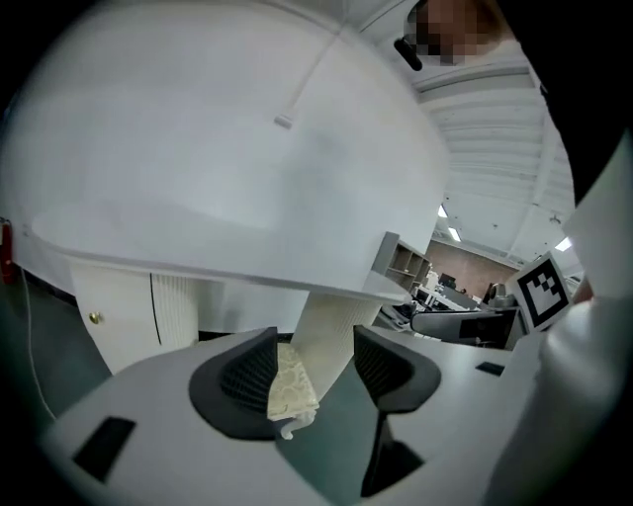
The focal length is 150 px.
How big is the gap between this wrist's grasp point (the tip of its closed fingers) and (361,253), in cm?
113.1

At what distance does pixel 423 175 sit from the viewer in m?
1.37

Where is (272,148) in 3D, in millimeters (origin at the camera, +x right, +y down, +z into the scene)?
(-228, -541, 660)

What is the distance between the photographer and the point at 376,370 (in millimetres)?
66

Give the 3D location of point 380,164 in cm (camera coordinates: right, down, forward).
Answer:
(49.8, -70.2, 102.1)

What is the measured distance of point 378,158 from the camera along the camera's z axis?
3.268 ft

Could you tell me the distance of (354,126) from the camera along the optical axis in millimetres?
826

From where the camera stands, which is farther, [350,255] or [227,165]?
[350,255]

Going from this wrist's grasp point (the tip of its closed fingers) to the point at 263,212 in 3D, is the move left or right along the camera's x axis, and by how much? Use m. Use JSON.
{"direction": "left", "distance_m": 0.287}

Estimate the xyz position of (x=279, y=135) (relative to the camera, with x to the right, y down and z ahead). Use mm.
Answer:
(-196, -619, 652)

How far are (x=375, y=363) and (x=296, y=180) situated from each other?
33.66 inches

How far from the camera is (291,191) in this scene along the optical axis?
2.548 ft

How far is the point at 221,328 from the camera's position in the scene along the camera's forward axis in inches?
31.52

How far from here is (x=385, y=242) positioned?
1255mm

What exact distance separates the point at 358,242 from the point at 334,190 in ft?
1.47

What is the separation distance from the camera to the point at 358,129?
84.5 cm

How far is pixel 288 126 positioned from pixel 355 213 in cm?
70.4

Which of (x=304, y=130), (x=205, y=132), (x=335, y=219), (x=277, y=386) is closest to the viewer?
(x=277, y=386)

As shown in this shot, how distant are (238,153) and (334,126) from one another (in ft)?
1.98

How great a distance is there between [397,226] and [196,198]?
5.066ft

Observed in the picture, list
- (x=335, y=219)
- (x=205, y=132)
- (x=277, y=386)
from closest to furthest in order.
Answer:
(x=277, y=386), (x=205, y=132), (x=335, y=219)

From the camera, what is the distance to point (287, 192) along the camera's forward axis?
0.77 metres

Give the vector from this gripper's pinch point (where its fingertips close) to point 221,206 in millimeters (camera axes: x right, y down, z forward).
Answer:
(-472, -285, 525)

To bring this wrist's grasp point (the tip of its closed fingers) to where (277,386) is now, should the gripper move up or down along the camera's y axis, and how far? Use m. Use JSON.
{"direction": "down", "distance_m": 0.334}

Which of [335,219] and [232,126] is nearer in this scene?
[232,126]

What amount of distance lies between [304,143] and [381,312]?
4.308 ft

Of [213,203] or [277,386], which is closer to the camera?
[277,386]
